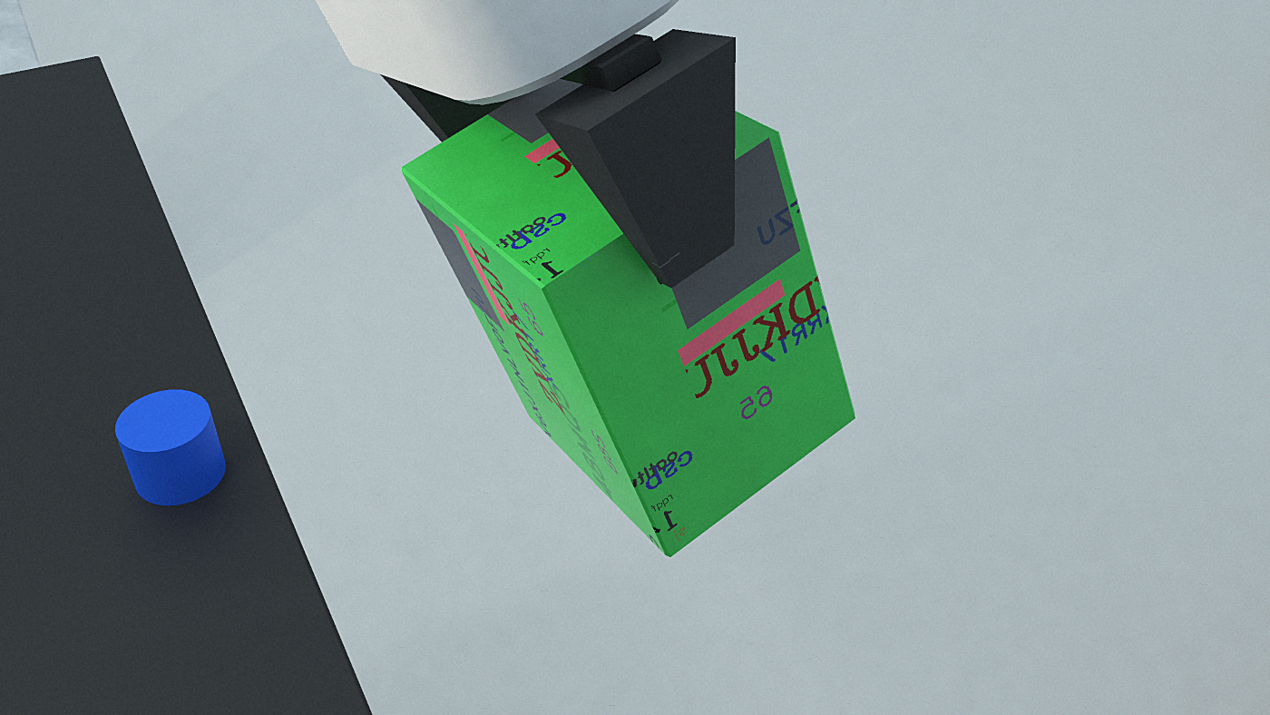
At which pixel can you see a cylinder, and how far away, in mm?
(170, 446), 627 mm

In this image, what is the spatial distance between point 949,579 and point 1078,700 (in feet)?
0.820

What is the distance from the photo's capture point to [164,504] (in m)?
0.650

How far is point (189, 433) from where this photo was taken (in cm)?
63.5

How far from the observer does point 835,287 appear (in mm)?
2384

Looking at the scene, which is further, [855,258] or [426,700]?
[855,258]

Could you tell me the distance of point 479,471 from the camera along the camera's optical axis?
199.0 cm

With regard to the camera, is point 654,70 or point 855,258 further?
point 855,258

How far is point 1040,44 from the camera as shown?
3207 mm

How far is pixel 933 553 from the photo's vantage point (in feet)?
6.131

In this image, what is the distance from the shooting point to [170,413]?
0.646 meters

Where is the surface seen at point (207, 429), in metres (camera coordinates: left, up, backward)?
(0.226, -0.038, -0.642)

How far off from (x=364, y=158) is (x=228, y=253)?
0.426m

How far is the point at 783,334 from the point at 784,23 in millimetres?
3134

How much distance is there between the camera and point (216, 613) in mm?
597

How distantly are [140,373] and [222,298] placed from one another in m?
1.681

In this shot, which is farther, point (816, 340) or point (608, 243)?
point (816, 340)

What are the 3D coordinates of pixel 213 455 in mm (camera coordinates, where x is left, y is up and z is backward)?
(226, -52, -653)
